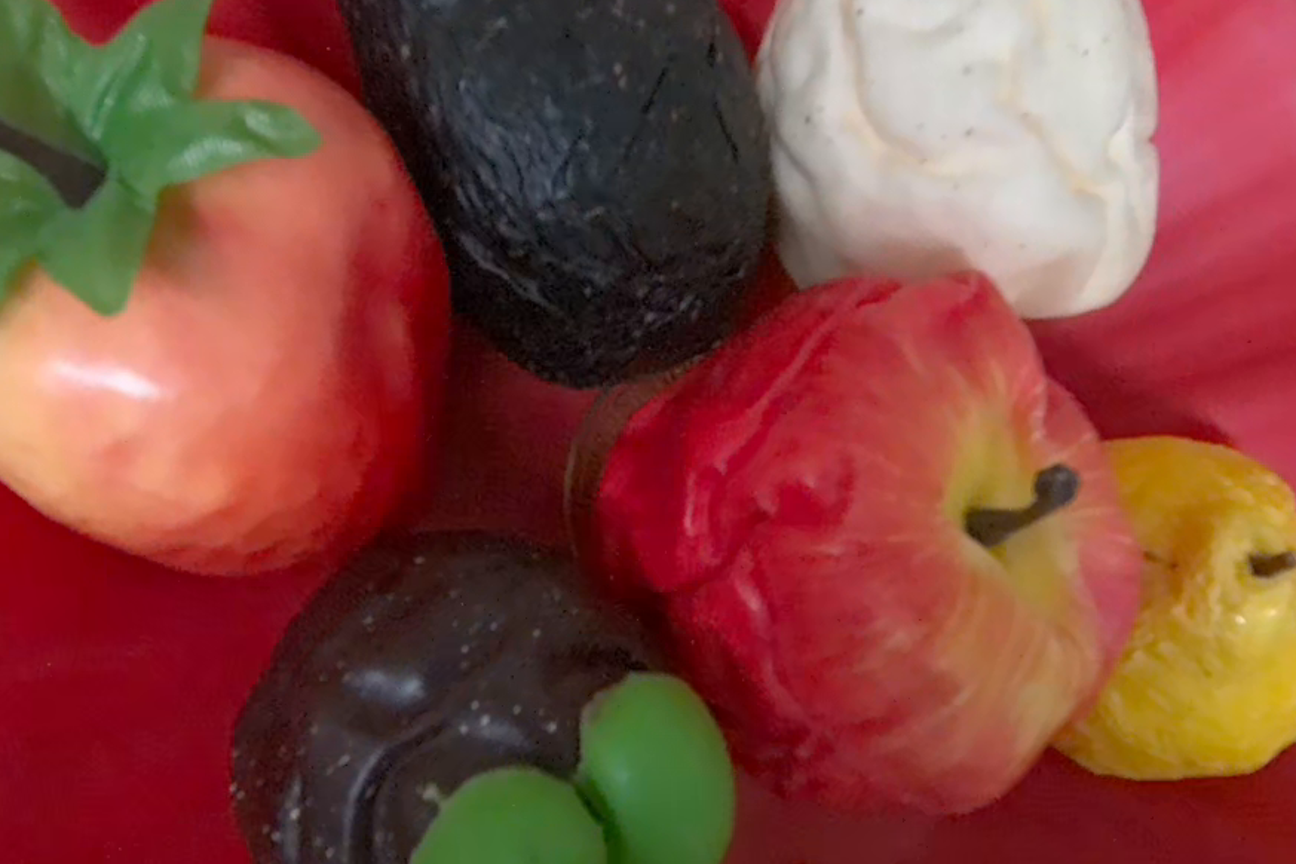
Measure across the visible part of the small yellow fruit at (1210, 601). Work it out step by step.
True size ≈ 5.0 cm
Endpoints: (1180, 777), (1237, 452)
Size in pixels = √((1237 − 1180)² + (777 − 452)²) = 330 px
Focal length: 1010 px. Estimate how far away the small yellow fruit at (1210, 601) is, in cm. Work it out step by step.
Distance = focal length × true size / size in pixels = 1010 × 5.0 / 330 = 15.3 cm
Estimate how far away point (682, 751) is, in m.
0.111
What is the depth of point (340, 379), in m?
0.113
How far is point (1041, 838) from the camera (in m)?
0.183
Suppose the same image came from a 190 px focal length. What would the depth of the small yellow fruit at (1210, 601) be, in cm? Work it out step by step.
Distance = focal length × true size / size in pixels = 190 × 5.0 / 330 = 2.9 cm
